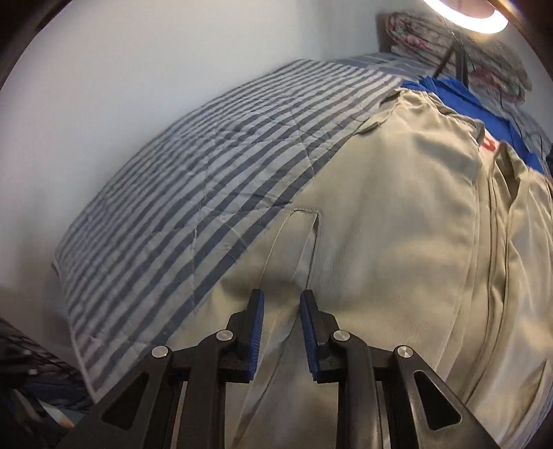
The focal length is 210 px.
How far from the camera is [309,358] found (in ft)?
0.24

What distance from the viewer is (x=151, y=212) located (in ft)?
0.63

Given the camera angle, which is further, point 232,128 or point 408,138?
point 232,128

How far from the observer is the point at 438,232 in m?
0.11

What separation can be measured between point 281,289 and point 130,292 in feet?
0.43

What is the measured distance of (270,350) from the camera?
10.1cm

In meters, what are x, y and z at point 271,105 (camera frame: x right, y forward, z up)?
(-0.009, 0.271, 0.198)

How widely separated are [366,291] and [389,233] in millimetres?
39

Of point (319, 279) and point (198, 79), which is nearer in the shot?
point (319, 279)

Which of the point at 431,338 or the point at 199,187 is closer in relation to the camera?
the point at 431,338

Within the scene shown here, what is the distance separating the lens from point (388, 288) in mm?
104

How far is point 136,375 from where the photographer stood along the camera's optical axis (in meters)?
0.05

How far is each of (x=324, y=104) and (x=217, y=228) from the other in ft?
0.77

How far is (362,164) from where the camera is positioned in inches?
5.84

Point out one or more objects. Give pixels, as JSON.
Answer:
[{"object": "blue shirt", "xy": [460, 100]}]

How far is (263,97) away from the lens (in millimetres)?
297

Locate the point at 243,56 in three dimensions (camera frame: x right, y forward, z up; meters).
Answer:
(-0.080, 0.358, 0.426)

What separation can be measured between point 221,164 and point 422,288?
203 millimetres
